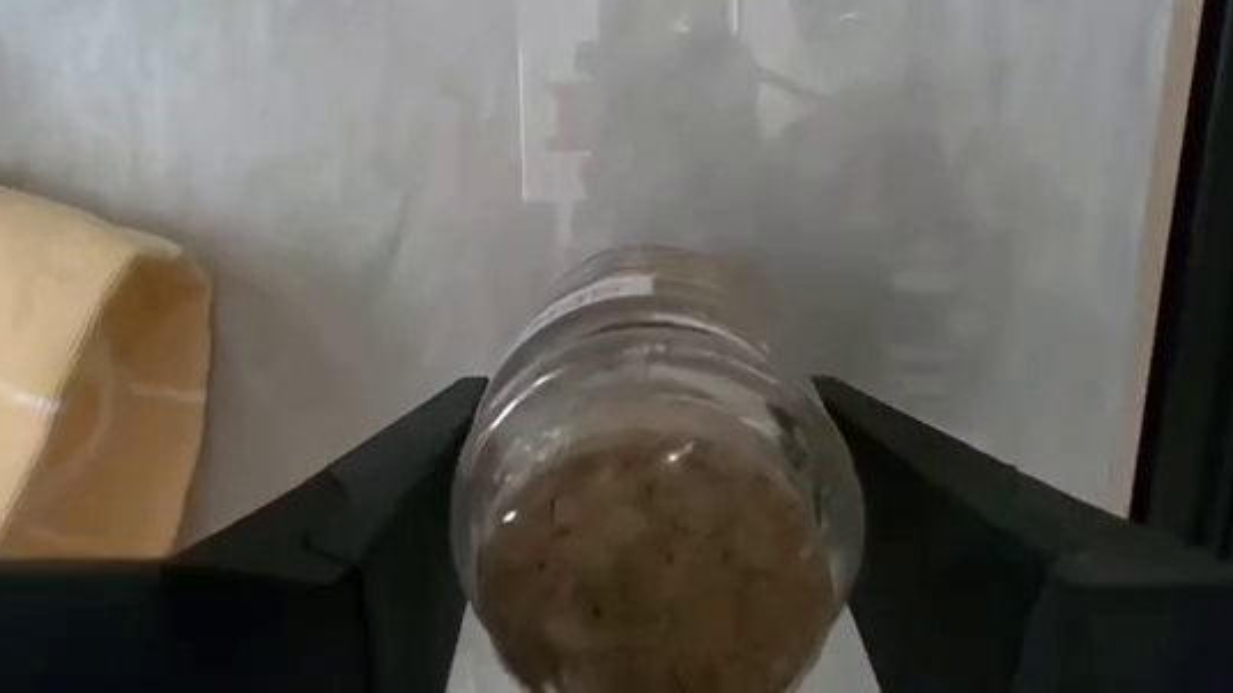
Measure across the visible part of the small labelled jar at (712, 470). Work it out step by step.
Physical size ≈ 3.9 cm
Opposite edges: (458, 470), (852, 470)
Size in the image = 852 - 458 = 394 px
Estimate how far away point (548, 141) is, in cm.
11.4
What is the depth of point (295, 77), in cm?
11.4
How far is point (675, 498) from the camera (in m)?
0.065
